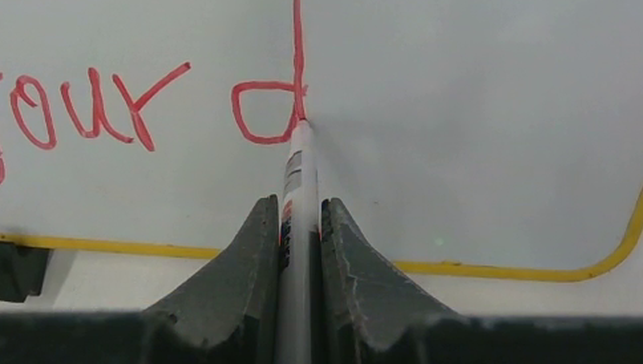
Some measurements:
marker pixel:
(296,156)
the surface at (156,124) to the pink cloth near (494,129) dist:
pink cloth not visible
